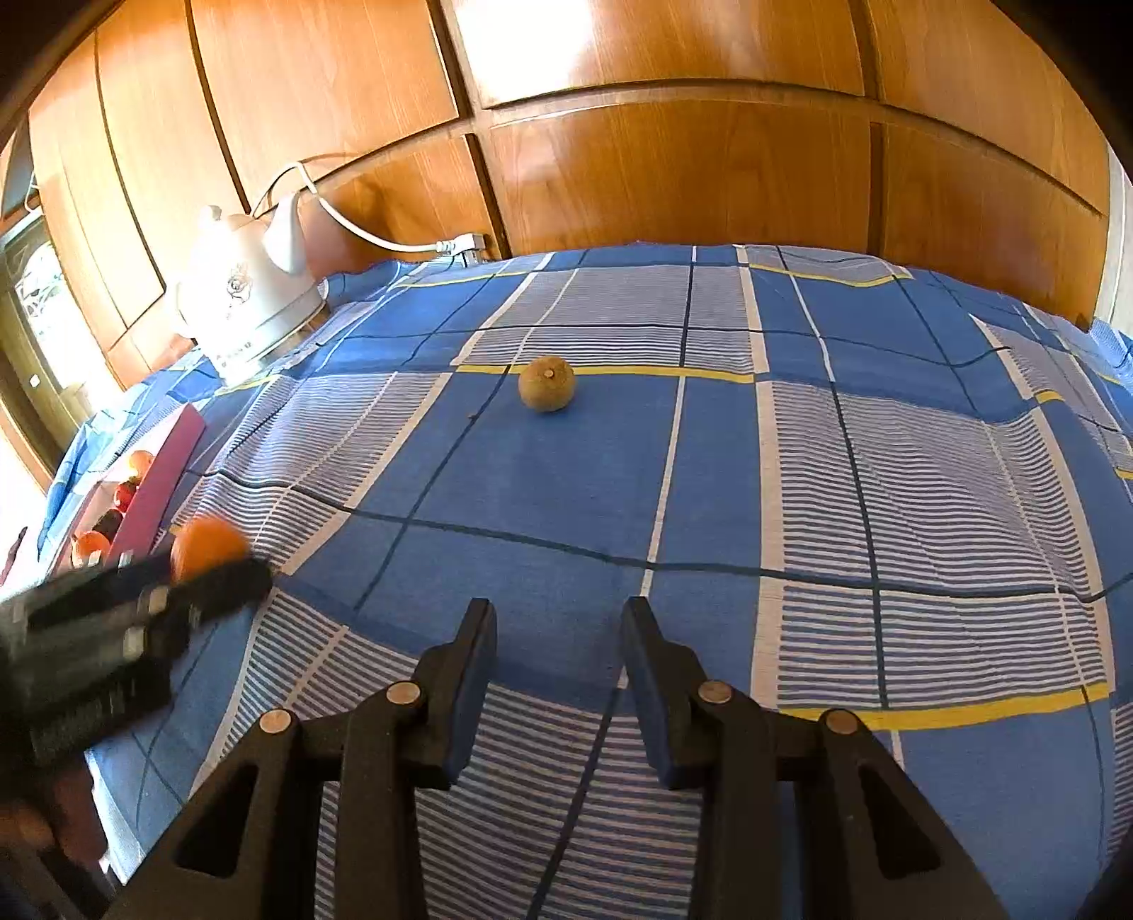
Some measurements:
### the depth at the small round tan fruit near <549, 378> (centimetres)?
Approx. 18.8 centimetres.

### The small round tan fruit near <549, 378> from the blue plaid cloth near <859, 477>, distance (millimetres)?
Approx. 137 millimetres.

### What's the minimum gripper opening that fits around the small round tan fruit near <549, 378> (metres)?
Approx. 0.025 metres.

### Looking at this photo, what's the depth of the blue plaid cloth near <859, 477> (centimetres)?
Approx. 14.0 centimetres.

